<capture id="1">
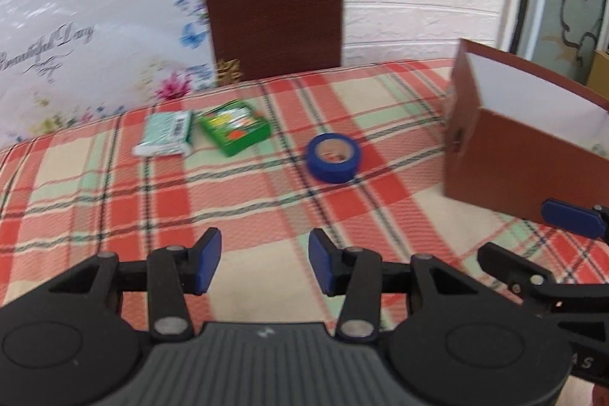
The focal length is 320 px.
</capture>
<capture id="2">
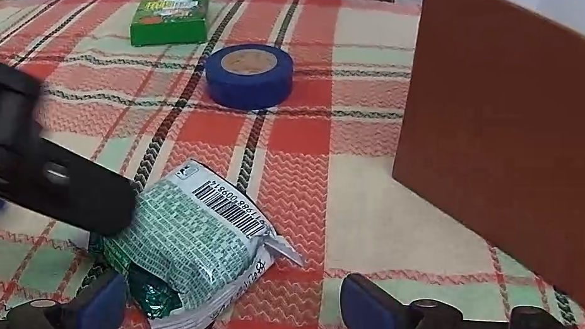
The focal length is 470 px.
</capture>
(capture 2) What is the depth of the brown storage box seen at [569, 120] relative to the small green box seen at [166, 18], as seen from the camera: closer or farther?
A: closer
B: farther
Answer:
A: closer
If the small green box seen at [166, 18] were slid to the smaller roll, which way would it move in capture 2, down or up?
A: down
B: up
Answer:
A: down
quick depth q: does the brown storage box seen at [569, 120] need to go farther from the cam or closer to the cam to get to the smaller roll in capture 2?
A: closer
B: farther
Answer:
B: farther
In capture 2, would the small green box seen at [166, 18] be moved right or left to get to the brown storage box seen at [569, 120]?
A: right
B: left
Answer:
A: right
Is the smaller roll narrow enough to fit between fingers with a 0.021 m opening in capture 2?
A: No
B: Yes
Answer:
A: No
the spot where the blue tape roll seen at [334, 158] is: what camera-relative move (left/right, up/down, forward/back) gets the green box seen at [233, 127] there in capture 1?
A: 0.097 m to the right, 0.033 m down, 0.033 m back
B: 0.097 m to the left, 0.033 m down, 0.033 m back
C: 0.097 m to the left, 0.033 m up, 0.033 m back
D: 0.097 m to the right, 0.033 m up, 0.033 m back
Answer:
A: 0.097 m to the right, 0.033 m down, 0.033 m back
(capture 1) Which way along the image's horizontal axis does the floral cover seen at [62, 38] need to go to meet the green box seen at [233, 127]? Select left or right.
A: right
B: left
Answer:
A: right
